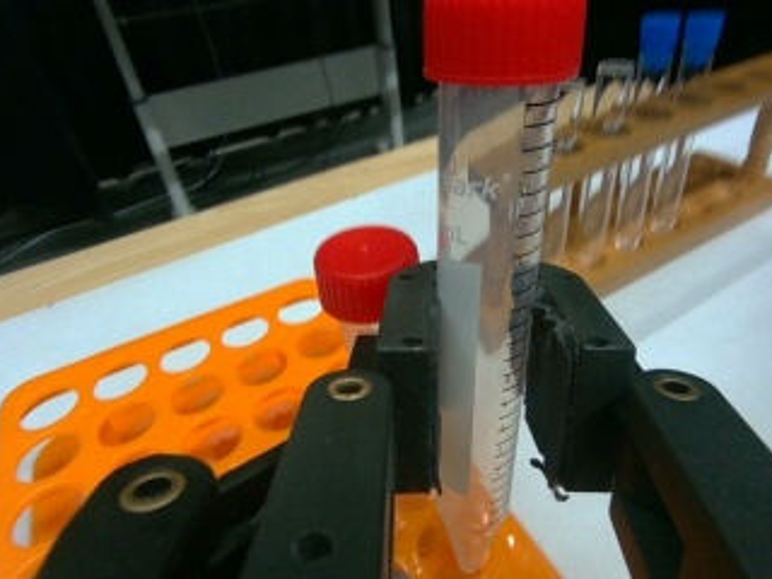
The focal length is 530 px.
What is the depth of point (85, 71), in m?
1.717
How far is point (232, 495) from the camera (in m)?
0.065
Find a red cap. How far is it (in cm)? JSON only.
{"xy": [500, 42], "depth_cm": 5.9}
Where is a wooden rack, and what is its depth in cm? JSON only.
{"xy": [732, 191], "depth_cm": 32.8}
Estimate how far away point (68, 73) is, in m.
1.695
